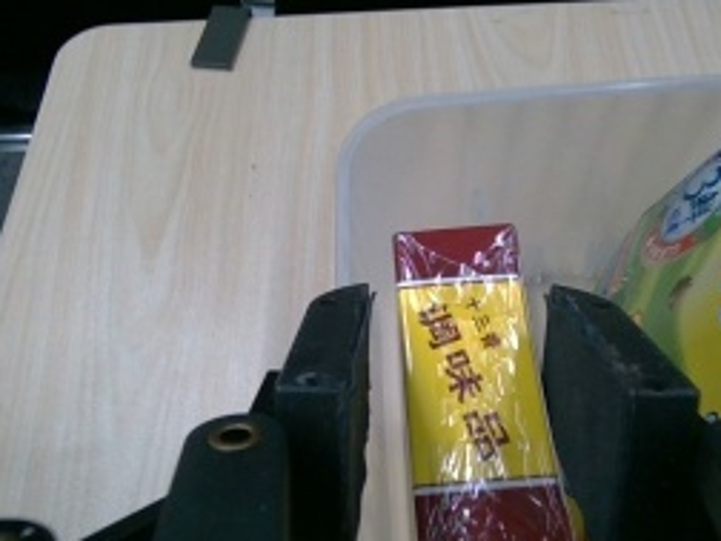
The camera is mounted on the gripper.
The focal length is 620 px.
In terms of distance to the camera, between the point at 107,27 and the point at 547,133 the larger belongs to the point at 107,27.
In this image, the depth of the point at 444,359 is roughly 3.6 inches.
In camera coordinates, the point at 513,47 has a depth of 12.4 inches.
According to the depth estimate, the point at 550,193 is 8.3 inches from the camera.
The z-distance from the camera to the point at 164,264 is 10.4 inches.
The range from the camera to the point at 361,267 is 6.9 inches.
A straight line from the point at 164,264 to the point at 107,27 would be 6.0 inches long.
